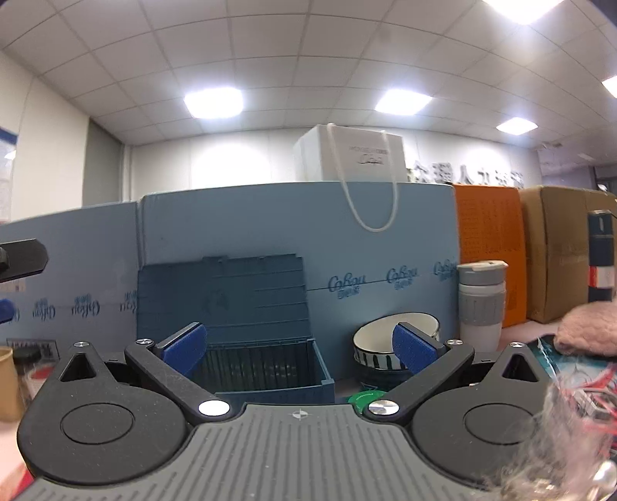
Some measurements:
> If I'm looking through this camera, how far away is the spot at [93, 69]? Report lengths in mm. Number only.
1711
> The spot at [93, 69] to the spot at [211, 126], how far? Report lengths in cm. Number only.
209.4
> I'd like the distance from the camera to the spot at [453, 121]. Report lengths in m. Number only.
3.675
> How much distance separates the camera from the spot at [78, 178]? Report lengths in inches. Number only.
97.9
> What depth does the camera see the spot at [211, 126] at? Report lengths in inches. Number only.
145.5
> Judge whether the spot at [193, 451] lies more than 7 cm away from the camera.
No.
